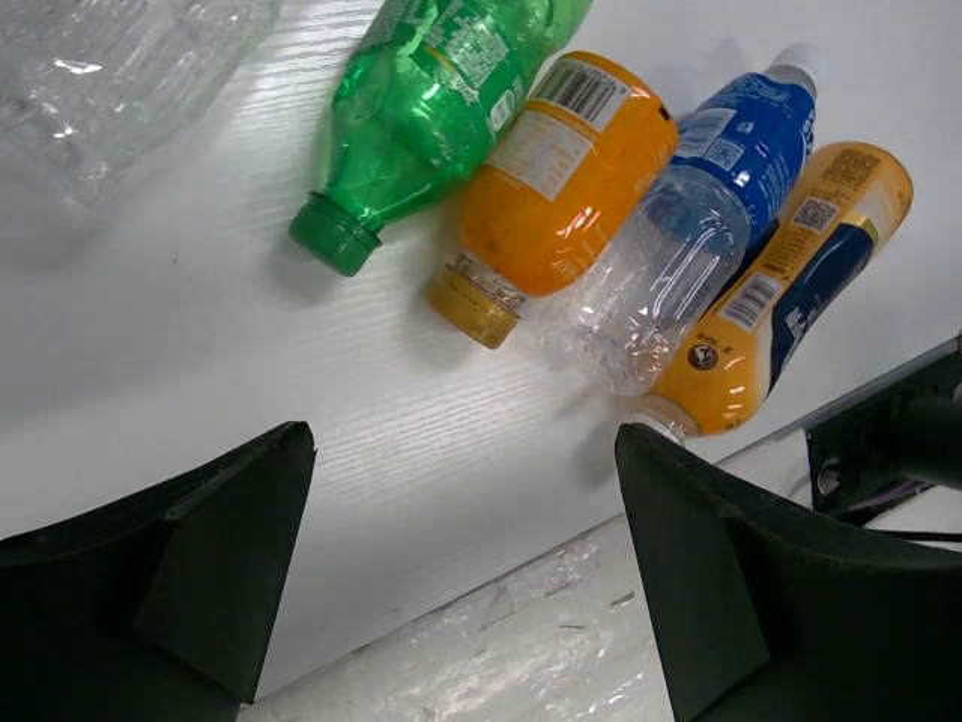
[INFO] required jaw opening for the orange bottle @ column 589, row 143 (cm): 5.7
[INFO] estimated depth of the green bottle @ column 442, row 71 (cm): 19.9
